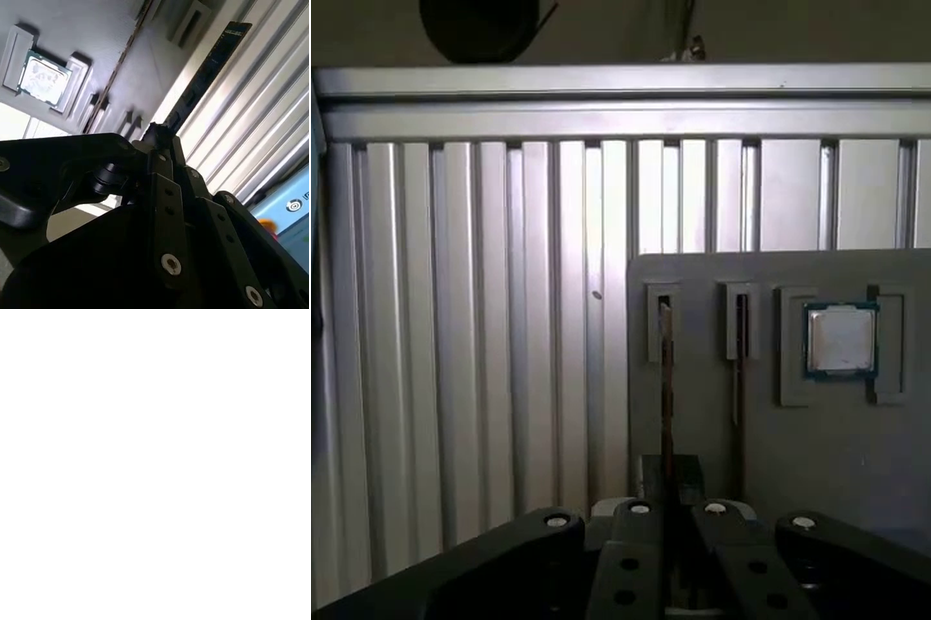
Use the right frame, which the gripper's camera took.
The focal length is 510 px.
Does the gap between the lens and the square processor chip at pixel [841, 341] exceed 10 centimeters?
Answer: Yes
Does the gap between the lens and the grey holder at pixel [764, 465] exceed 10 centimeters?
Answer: Yes
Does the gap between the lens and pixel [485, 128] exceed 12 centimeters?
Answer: Yes
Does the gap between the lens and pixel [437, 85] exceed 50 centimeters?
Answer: No
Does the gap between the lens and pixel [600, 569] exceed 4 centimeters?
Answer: Yes
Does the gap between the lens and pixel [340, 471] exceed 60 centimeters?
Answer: No
